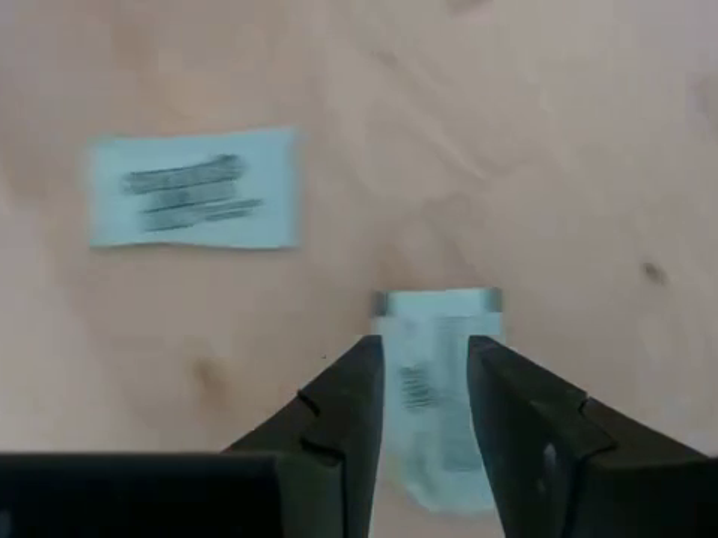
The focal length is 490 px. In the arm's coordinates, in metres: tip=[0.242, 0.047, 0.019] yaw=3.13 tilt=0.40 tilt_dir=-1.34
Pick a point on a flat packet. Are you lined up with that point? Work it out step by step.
Flat packet: at (437, 323)
Going straight down, the gripper lands at: (424, 340)
Error right in the picture ≈ 0.004 m
Error up in the picture ≈ 0.005 m
Picture right, in the arm's axes = (cos(yaw), sin(yaw)) = (cos(3.13), sin(3.13)) = (-1.000, 0.012)
Picture up, in the arm's axes = (-sin(yaw), cos(yaw)) = (-0.012, -1.000)
Move = error right · picture right + error up · picture up = 0.004 · (-1.000, 0.012) + 0.005 · (-0.012, -1.000) = (-0.004, -0.005) m
Goal = tip + move = (0.242, 0.047) + (-0.004, -0.005) = (0.238, 0.042) m
Length of the move = √((-0.004)² + (-0.005)²) = 0.006 m
Lined up (within 0.02 m)? 0.006 < 0.02, so yes
